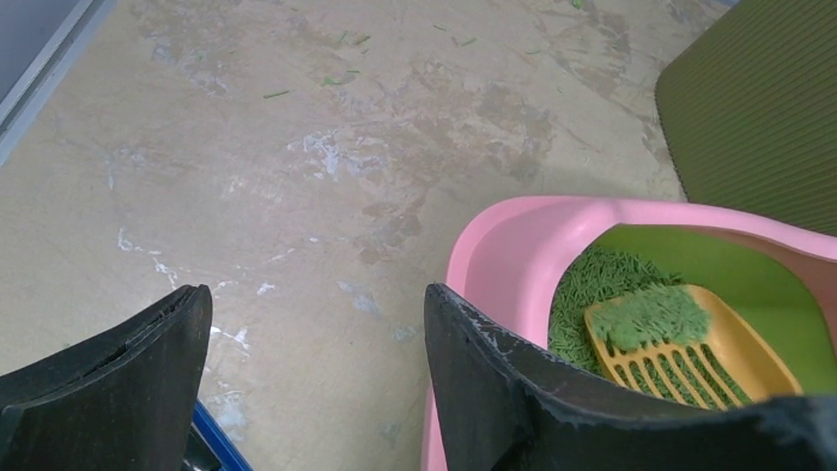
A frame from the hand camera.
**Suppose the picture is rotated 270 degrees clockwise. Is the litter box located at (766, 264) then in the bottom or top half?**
top

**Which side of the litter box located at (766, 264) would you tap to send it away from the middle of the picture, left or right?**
left

